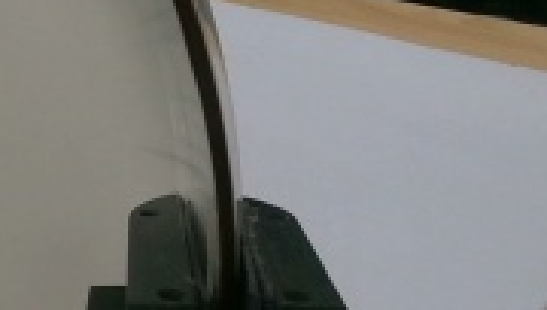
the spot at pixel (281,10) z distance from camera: 55 cm
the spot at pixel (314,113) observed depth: 40 cm
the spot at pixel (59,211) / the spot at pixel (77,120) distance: 2 cm
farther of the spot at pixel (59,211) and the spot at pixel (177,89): The spot at pixel (59,211)
